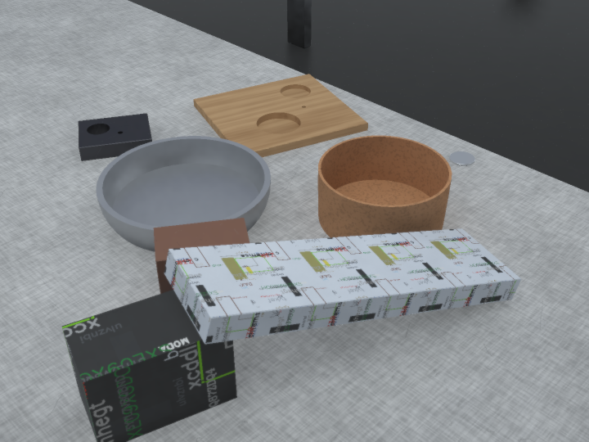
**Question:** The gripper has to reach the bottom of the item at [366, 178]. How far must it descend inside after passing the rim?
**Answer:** approximately 42 millimeters

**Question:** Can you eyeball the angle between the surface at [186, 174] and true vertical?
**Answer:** approximately 90°

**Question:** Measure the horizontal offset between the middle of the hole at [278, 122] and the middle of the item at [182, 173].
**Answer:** approximately 149 millimeters

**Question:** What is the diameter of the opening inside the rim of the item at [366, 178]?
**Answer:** approximately 100 millimeters

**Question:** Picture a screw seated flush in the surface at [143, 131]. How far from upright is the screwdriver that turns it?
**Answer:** approximately 0°

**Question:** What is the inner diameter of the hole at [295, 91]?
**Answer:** approximately 32 millimeters

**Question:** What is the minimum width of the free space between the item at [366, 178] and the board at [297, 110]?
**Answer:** approximately 76 millimeters

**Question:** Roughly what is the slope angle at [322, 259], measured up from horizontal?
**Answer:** approximately 16°

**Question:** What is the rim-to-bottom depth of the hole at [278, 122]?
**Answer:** approximately 7 millimeters

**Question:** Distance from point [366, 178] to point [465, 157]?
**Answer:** approximately 102 millimeters

